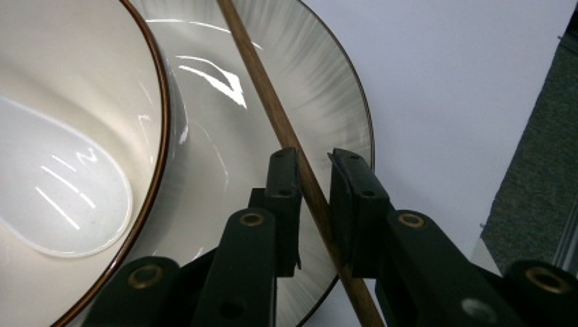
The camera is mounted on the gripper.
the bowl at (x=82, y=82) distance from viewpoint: 12 centimeters
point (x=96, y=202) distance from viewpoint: 11 centimeters
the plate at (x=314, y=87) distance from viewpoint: 14 centimeters
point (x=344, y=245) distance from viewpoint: 8 centimeters
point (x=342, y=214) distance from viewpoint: 8 centimeters
